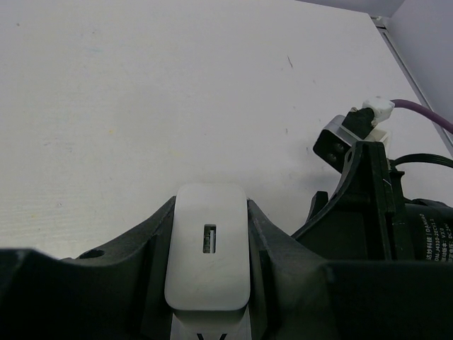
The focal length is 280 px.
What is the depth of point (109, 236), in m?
0.252
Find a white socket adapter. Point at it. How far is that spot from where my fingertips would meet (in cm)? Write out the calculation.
Where the fingertips would meet: at (214, 204), depth ≈ 14.9 cm
White socket adapter: at (208, 267), depth ≈ 10.4 cm
Forward = object depth - fingertip depth = 10.4 - 14.9 = -4.5 cm
Right of the fingertips ≈ 0.0 cm
Down from the fingertips ≈ 1.8 cm
Straight-line distance = √(forward² + right² + down²) = √((-4.5)² + 0.0² + 1.8²) = 4.8 cm
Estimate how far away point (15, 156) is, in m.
0.261
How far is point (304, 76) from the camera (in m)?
0.431
